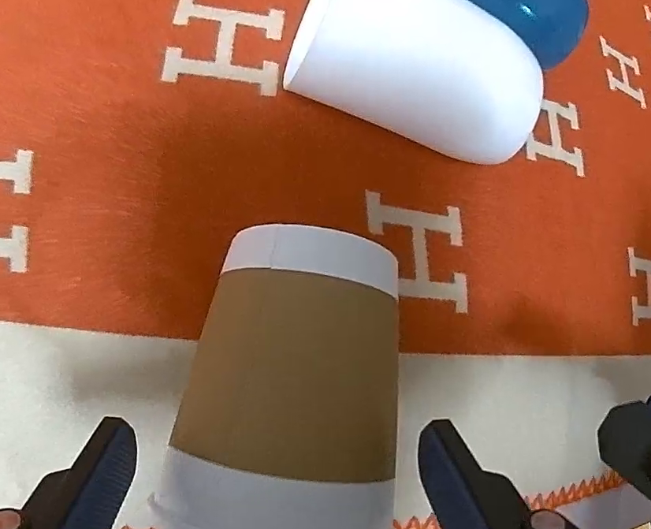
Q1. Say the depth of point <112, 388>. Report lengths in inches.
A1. 6.0 inches

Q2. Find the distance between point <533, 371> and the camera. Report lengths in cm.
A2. 21.4 centimetres

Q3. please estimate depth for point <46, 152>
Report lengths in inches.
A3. 6.0 inches

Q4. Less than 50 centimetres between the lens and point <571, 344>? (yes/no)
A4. yes

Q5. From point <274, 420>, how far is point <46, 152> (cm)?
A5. 12.7 centimetres

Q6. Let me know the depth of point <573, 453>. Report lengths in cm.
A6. 21.9 centimetres

